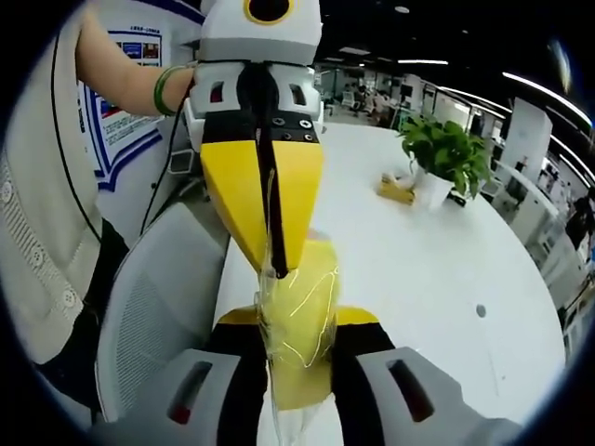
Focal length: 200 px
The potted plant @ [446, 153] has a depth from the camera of 434 millimetres.
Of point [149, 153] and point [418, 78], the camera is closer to point [149, 153].
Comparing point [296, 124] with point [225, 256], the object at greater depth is point [225, 256].
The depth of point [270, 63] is 98 millimetres.
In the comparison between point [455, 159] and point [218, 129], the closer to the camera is point [218, 129].
